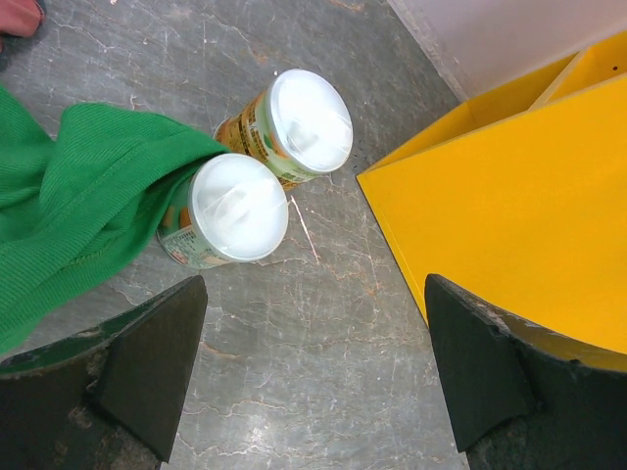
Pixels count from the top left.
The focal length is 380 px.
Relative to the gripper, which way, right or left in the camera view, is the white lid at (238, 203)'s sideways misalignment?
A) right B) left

B

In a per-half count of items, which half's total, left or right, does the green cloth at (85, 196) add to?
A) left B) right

A

